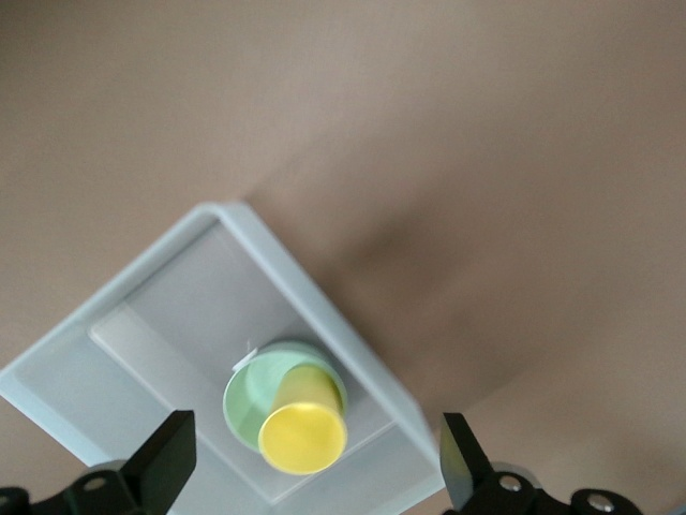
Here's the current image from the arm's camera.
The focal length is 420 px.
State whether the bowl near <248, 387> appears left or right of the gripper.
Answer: left
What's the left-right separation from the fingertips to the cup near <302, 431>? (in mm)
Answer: 27 to the left
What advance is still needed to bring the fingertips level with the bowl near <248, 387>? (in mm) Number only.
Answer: 251
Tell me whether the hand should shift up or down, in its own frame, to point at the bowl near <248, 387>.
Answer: down
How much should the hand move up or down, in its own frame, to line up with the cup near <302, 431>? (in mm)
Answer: 96 down
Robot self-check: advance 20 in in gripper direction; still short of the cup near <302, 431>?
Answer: no
